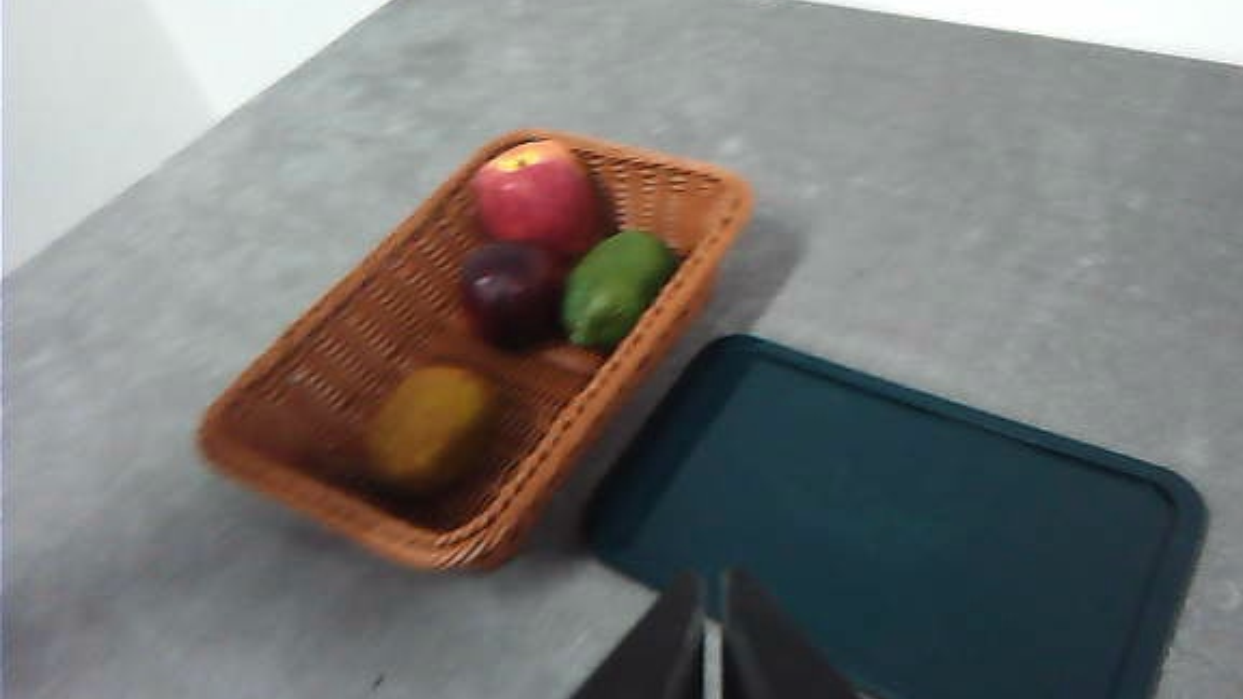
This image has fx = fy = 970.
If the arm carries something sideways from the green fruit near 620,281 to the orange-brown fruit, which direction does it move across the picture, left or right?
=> left
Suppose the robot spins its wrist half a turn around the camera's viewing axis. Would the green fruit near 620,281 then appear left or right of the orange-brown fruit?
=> left
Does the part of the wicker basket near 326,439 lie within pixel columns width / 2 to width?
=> no
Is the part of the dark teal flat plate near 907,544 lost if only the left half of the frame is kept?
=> yes
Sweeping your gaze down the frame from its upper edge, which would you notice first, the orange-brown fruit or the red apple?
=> the red apple
